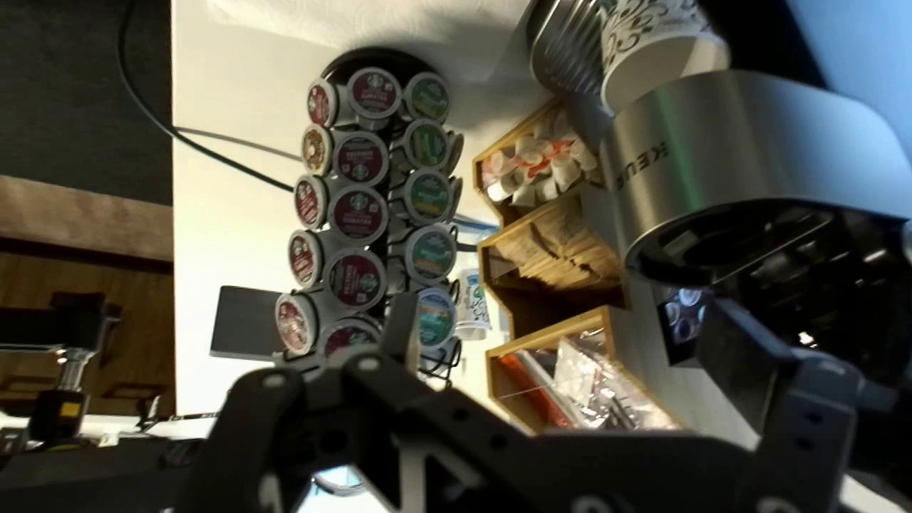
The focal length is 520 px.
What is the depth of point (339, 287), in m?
0.405
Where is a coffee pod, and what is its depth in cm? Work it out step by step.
Location: (359, 216)
Edges: (328, 211), (388, 219)
Size in the image = sqrt((388 - 328)^2 + (219 - 211)^2) = 61 px
Real size ≈ 4.9 cm
Distance = focal length * real size / size in the image = 520 * 4.9 / 61 = 41.8 cm
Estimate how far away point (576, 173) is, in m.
0.619
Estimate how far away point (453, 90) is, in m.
0.580
